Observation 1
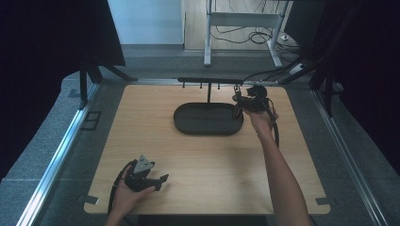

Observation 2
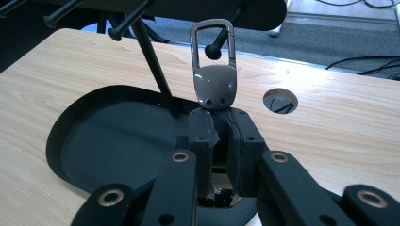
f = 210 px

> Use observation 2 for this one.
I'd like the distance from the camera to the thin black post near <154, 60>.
About 21.6 cm
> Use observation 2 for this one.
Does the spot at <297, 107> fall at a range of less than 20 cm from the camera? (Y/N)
N
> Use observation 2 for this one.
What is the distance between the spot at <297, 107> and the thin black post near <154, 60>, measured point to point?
About 20.9 cm
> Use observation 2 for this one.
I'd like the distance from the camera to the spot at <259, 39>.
About 141.1 cm
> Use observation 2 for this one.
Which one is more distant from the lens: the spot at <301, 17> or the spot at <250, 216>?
The spot at <301, 17>
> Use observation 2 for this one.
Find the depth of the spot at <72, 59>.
About 42.5 cm
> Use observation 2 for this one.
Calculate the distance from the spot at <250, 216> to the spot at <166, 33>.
About 157.4 cm
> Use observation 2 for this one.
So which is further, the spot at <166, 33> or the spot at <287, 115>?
The spot at <166, 33>
